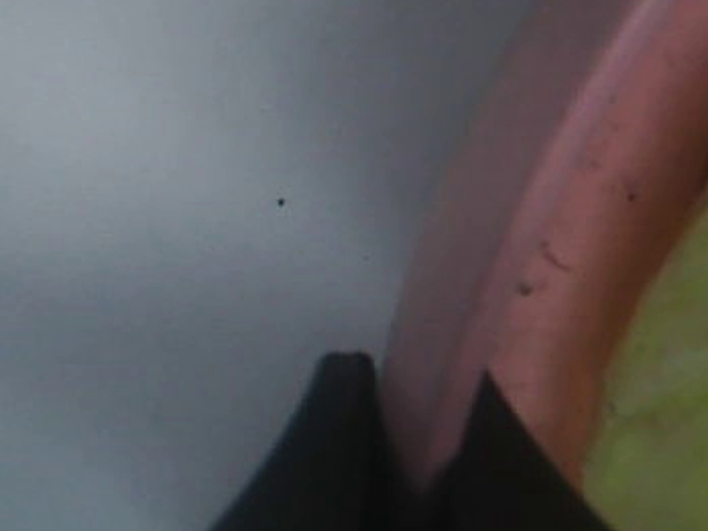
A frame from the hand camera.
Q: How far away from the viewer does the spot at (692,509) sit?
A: About 11.7 cm.
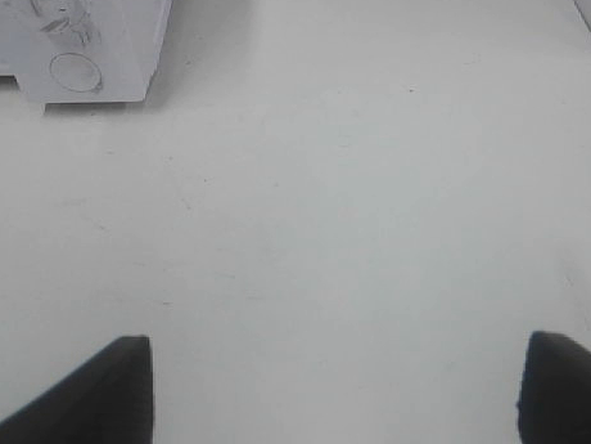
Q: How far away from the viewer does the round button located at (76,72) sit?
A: About 49.6 cm.
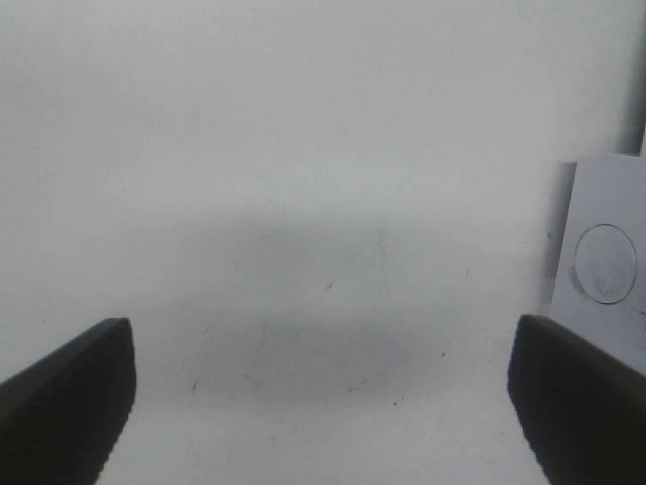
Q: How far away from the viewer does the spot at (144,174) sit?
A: About 22.1 cm.
